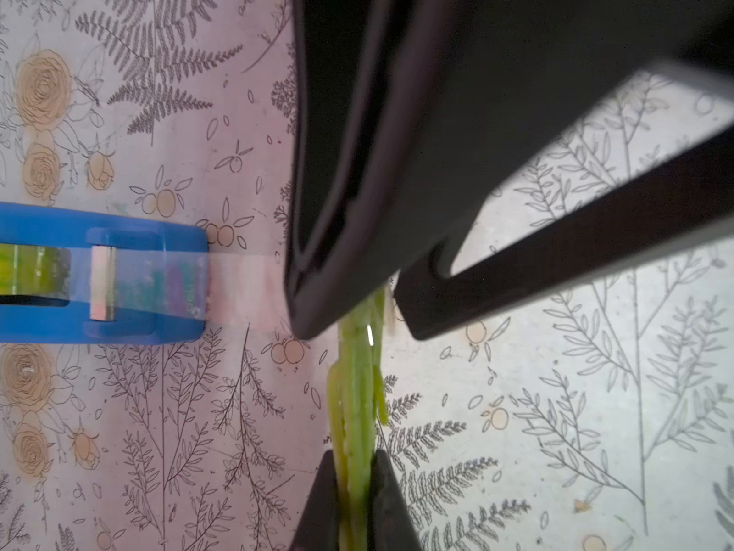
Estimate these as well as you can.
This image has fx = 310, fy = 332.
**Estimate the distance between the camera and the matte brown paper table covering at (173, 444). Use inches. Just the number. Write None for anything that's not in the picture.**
None

